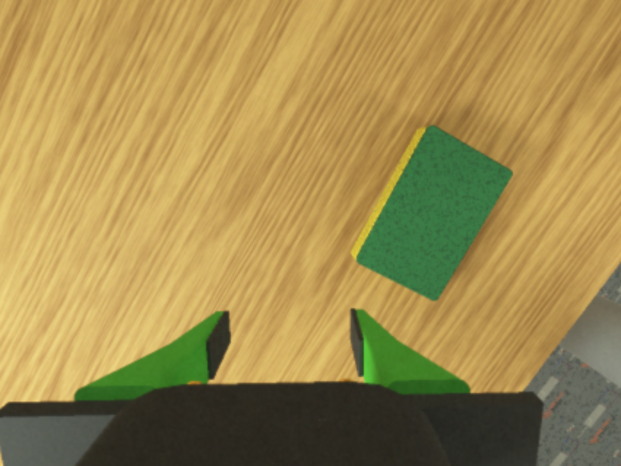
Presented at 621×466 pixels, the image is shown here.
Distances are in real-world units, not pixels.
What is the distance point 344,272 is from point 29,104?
23.4 centimetres

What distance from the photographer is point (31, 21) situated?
26.9cm

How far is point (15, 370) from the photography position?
308mm

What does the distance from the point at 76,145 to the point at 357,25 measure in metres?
0.199

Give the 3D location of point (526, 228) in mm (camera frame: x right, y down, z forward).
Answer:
(162, -3, 305)

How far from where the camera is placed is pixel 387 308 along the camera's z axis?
31.1 centimetres

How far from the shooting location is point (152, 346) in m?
0.309

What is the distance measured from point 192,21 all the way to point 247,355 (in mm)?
232

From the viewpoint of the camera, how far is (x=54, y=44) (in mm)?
272

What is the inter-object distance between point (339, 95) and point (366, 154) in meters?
0.042

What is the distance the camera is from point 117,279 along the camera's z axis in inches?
11.77

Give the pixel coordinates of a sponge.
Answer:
(430,212)

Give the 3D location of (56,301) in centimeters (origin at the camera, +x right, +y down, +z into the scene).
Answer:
(-18.1, 5.0, 30.0)

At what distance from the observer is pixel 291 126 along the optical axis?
0.938 ft

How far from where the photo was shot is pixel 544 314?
0.317m
